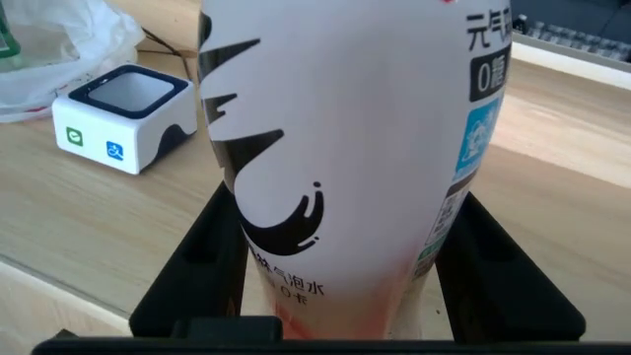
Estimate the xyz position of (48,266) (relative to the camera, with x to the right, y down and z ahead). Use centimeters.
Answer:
(-20.1, 6.8, 24.3)

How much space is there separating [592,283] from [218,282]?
1.471 feet

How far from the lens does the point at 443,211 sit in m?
0.076

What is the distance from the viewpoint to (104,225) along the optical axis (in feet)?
0.931

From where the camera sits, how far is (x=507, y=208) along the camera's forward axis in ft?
1.461

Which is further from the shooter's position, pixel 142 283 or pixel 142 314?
pixel 142 283

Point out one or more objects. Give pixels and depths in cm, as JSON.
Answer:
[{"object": "scanner", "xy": [124, 112], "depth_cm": 32.3}]

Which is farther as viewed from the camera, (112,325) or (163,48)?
(163,48)

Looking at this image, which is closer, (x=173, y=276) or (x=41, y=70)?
(x=173, y=276)

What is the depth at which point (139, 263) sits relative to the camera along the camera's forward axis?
0.857 ft

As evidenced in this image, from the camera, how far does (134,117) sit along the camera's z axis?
0.319m

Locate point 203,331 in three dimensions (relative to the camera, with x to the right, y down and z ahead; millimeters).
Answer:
(-21, 30, 61)

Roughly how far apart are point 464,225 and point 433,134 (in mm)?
40

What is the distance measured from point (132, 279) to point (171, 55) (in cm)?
53.0

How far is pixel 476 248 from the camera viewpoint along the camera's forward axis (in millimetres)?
85

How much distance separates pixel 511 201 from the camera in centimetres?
46.1

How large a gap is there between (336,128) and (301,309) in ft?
0.178

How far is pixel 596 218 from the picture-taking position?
0.473m
